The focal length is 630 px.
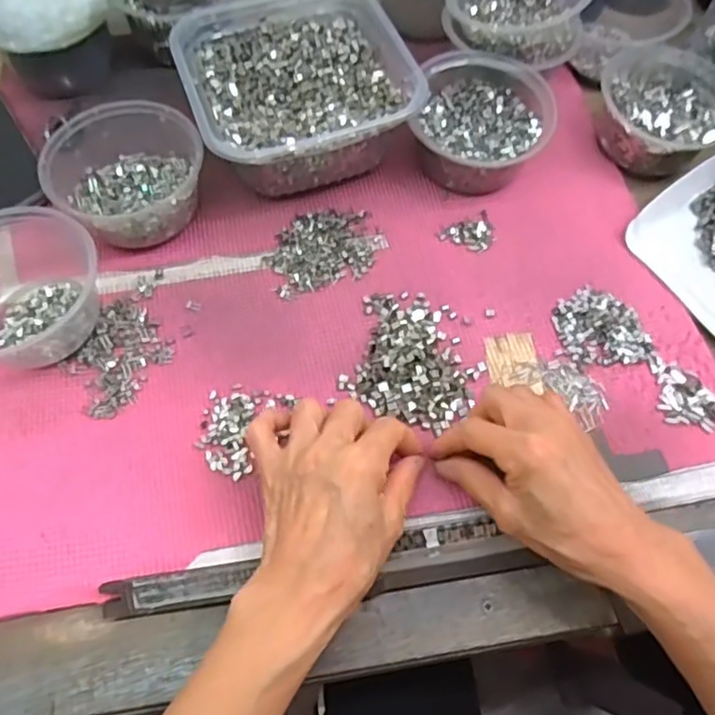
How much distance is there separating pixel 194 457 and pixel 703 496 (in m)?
0.324

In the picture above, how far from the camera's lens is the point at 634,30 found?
0.628 m

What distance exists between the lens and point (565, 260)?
48.6cm

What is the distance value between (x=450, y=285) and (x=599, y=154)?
190 mm

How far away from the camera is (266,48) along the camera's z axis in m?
0.522

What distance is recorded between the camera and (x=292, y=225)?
495 millimetres

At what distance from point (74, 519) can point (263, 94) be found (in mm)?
359

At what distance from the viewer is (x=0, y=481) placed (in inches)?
15.56

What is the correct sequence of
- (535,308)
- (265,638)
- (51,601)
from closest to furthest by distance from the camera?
(265,638) → (51,601) → (535,308)

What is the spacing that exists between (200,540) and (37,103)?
17.19 inches

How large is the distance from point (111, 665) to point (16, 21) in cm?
46.4

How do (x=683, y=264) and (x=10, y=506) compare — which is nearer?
(x=10, y=506)

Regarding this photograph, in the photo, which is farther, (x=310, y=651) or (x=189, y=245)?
(x=189, y=245)

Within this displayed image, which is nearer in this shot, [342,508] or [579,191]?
[342,508]

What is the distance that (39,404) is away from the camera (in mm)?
420

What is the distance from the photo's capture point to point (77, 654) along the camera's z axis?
1.190ft

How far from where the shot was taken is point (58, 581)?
0.367 metres

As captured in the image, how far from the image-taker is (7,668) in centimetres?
36.2

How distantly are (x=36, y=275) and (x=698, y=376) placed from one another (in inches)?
19.01

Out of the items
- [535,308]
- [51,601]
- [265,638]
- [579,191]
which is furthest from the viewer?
[579,191]

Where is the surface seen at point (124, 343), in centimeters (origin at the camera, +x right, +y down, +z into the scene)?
(-16.5, -1.0, 44.2)

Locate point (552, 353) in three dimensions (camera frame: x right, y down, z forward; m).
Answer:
(0.138, -0.003, 0.445)

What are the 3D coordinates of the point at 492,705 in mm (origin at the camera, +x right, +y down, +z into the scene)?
(206, 530, 953)
